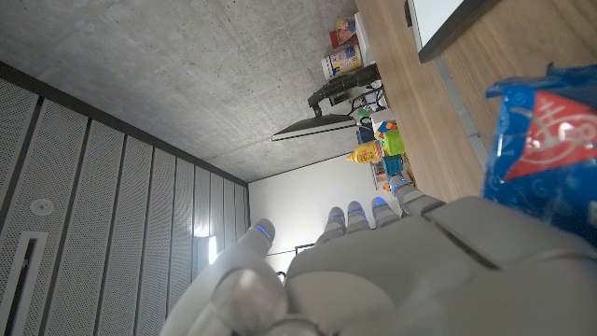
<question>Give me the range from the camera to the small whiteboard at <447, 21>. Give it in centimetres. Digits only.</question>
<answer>17.5</answer>
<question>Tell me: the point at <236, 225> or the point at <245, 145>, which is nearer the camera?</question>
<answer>point at <245, 145></answer>
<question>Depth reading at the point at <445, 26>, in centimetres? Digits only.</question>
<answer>17.9</answer>
